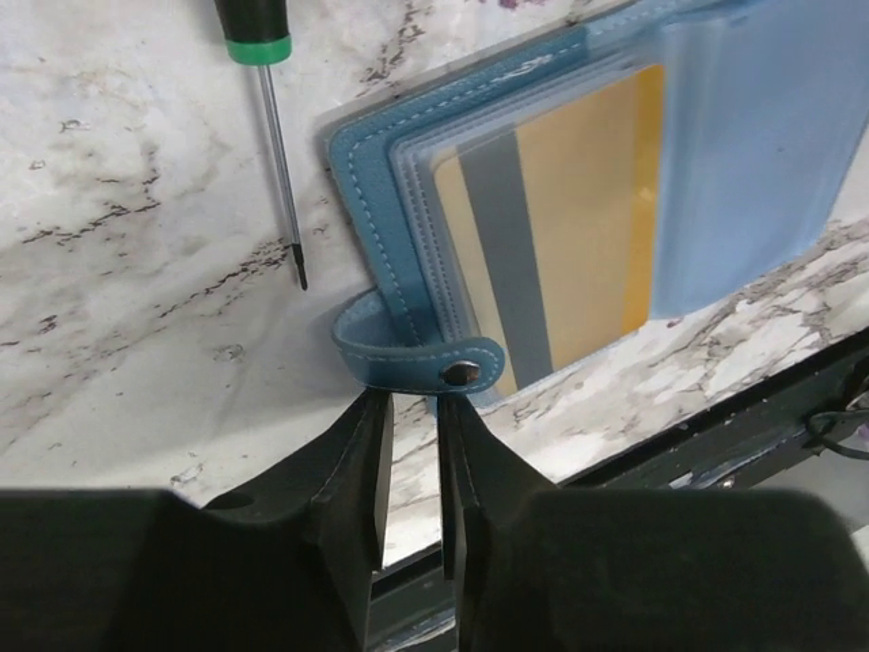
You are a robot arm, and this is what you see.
Input: How far must I translate sideways so my jaws align with the yellow-gold credit card? Roughly is fine.
Output: The side offset from the fingertips to the yellow-gold credit card works out to 3 centimetres right.
Input: Left/right offset of the green-handled screwdriver with respect to the end effector? Roughly is fine.
Output: The left/right displacement of the green-handled screwdriver relative to the tool tip is 2 centimetres left.
Input: How much does the wrist need to advance for the fingertips to be even with the yellow-gold credit card? Roughly is fine.
Output: The fingertips would draw level with the yellow-gold credit card after a forward move of 2 centimetres.
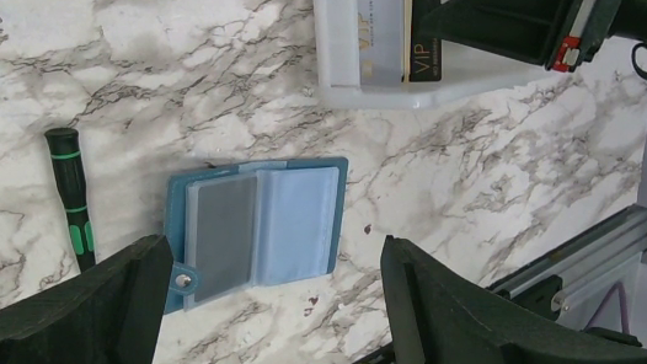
Input: How far must I translate sideways so my jaws align with the small green-and-black screwdriver? Roughly is fine.
Output: The side offset from the fingertips to the small green-and-black screwdriver works out to 13 centimetres left.
Input: How much does the wrist need to advance for the fingertips to be even with the small green-and-black screwdriver? Roughly is fine.
Output: The fingertips would draw level with the small green-and-black screwdriver after a forward move of 12 centimetres.
